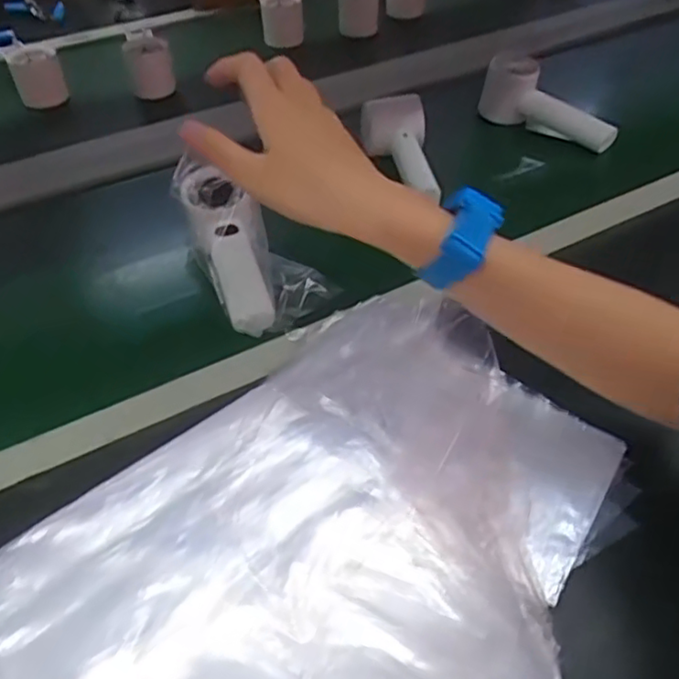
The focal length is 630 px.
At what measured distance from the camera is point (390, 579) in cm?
31.9

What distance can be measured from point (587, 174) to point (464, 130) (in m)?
0.146

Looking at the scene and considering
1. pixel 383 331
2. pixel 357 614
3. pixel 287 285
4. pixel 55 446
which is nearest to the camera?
pixel 357 614

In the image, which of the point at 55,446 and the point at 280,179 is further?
the point at 55,446

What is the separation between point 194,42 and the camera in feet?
2.896

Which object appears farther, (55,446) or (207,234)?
(207,234)

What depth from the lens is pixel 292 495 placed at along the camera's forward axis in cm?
35.4

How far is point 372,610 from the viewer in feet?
1.024

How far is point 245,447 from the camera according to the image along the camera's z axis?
37.9 centimetres

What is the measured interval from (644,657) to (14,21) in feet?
3.583

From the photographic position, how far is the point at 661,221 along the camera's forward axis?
588mm

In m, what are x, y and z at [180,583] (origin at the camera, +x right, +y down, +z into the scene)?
(-0.081, 0.124, 0.315)

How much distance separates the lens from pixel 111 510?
36.2 centimetres

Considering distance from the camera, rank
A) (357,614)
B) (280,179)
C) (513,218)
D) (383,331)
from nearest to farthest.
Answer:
(357,614) → (280,179) → (383,331) → (513,218)

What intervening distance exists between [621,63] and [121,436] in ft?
2.819

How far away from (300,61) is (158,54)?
0.207m

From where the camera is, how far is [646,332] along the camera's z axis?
0.356 metres

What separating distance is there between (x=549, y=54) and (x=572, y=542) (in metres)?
0.741

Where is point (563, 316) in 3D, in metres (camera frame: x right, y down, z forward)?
(0.124, -0.013, 0.357)

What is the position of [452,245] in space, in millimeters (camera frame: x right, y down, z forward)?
(59, -48, 334)

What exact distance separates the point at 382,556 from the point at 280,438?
98 millimetres

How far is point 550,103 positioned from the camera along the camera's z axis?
67.6cm

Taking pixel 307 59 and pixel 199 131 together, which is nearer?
pixel 199 131
